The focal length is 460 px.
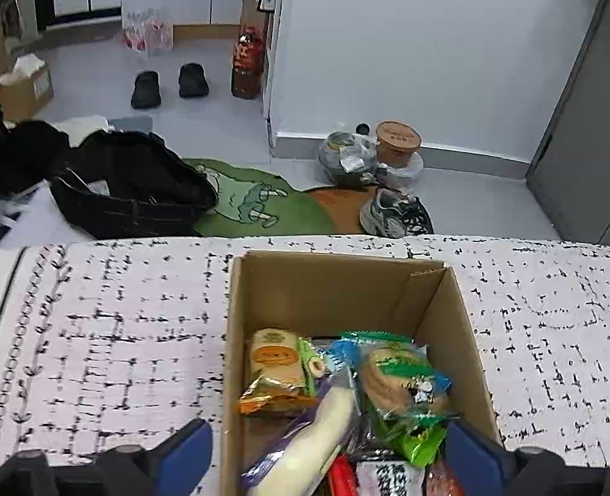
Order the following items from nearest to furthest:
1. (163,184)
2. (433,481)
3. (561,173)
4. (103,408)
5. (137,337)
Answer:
(433,481) → (103,408) → (137,337) → (163,184) → (561,173)

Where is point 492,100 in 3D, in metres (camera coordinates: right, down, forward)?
(0.603, -0.504, 1.362)

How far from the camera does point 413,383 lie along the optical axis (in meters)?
0.267

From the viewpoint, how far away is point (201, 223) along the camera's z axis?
3.817 ft

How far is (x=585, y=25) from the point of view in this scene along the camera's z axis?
3.745ft

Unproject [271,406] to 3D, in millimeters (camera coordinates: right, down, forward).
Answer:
(-22, 101, 280)

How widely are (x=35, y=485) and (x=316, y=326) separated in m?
0.300

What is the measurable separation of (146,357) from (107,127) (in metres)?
1.348

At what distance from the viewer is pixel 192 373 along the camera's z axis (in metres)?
0.346

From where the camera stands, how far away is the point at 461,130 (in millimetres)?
1442

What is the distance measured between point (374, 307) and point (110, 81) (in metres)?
1.915

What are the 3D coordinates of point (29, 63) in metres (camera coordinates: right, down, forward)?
(-1.119, -0.793, 1.504)

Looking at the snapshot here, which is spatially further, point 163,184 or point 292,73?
point 292,73

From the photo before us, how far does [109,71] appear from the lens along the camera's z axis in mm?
1901

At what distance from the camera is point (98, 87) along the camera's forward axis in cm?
177.2

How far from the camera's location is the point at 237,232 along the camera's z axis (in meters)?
1.153

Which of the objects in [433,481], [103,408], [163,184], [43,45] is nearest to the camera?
[433,481]

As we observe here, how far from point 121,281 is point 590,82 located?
4.773ft

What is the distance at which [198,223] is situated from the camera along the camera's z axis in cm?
116.0

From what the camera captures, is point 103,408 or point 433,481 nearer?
point 433,481

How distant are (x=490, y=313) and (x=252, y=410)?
261mm

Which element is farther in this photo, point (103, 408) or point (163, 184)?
point (163, 184)

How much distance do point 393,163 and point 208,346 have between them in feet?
3.489
